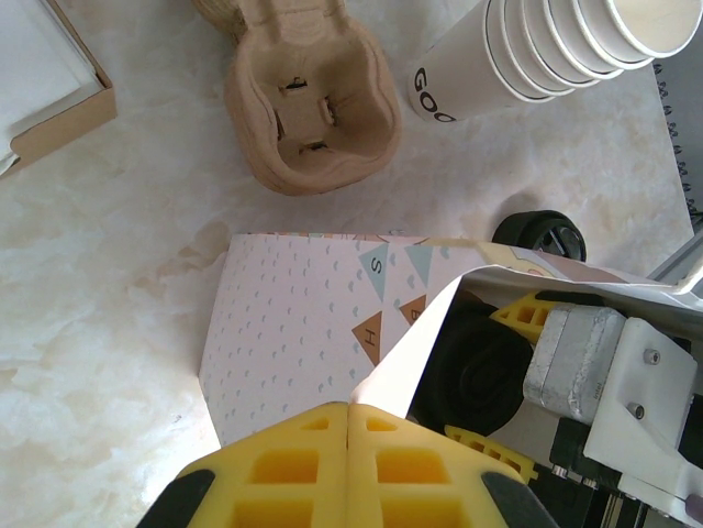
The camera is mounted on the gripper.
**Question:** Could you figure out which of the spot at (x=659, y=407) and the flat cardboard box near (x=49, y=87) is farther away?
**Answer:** the flat cardboard box near (x=49, y=87)

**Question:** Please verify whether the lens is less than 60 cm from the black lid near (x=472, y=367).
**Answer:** yes

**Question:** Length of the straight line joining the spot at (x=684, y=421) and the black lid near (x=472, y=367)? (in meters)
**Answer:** about 0.103 m

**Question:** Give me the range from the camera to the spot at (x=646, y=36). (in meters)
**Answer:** about 0.223 m

